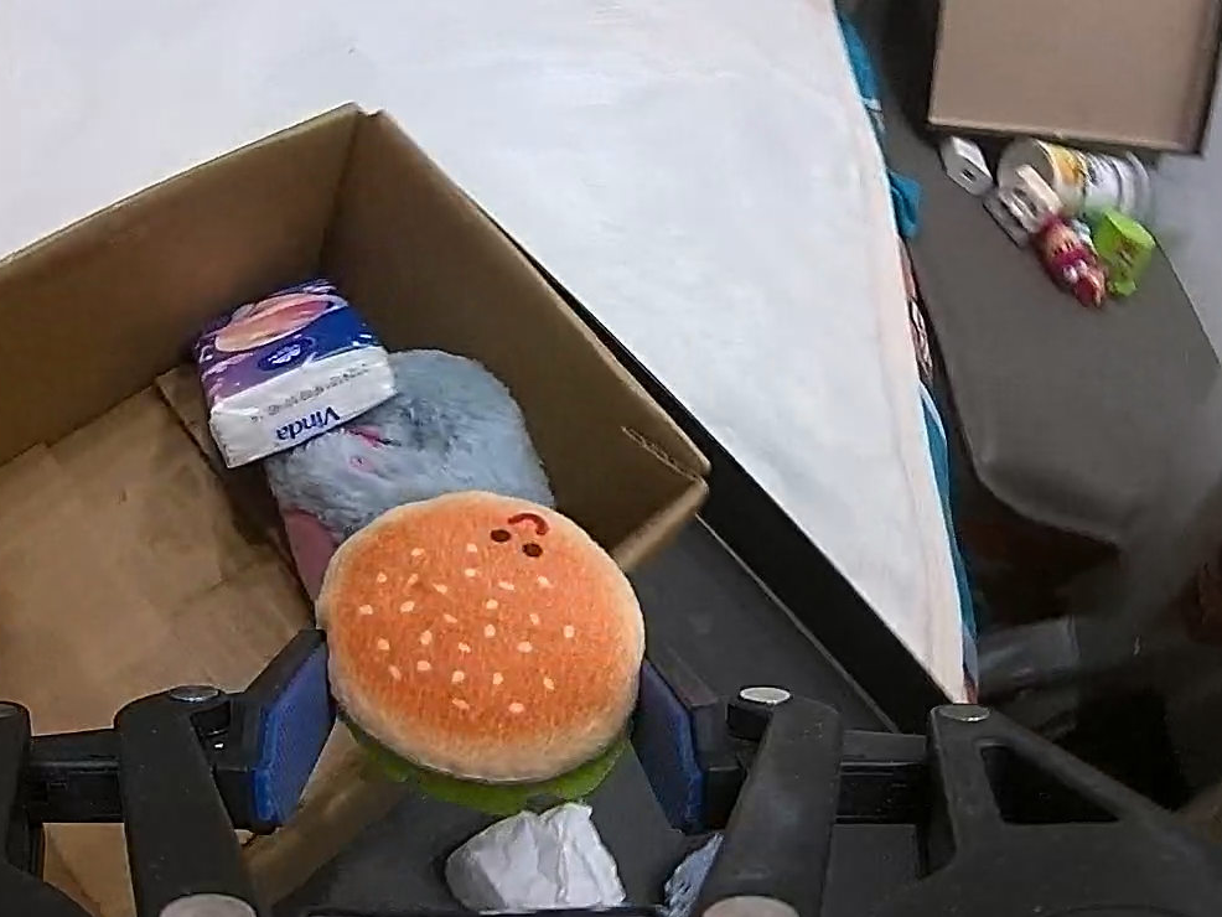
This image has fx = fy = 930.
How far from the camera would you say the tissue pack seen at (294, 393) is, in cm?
24.7 centimeters.
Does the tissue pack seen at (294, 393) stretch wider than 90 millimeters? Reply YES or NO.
NO.
